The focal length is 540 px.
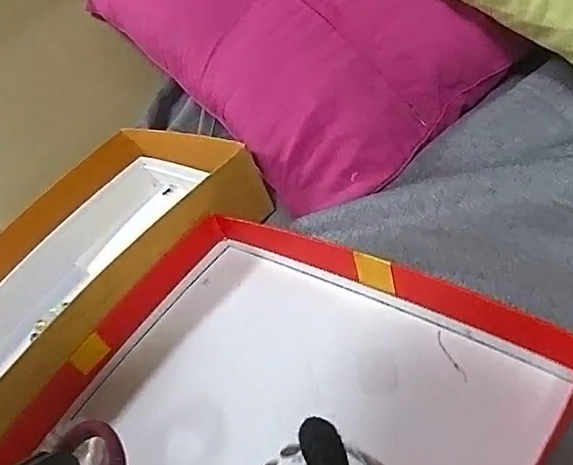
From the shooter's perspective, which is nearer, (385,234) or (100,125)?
(385,234)

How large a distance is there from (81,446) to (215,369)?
4.25 inches

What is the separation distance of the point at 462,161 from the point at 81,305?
0.909ft

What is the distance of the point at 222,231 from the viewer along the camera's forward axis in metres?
0.372

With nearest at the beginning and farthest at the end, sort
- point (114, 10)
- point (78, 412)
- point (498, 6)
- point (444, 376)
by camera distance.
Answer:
point (444, 376) → point (78, 412) → point (498, 6) → point (114, 10)

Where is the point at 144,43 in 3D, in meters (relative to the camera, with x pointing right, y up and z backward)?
(-0.132, 0.184, -0.477)

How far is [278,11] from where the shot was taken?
41.1 centimetres

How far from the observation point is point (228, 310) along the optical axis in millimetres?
329

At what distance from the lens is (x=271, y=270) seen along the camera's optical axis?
1.125ft

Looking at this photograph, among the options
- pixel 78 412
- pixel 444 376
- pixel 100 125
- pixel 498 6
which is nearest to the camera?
pixel 444 376

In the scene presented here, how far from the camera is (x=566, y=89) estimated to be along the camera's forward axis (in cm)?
38.4

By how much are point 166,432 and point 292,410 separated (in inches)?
2.96

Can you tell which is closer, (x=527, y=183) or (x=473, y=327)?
(x=473, y=327)

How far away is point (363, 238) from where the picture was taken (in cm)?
34.3

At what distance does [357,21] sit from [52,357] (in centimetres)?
32.6

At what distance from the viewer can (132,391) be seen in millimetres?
309

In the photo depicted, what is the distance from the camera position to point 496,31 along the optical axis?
0.404 m

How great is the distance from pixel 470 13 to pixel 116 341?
1.204 ft

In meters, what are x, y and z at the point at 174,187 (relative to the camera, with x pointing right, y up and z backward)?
(-0.096, 0.041, -0.463)

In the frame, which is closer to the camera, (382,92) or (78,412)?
(78,412)

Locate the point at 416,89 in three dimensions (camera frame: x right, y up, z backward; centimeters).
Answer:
(9.7, 11.3, -39.9)

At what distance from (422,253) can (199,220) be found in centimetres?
15.0

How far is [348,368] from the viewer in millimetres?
259
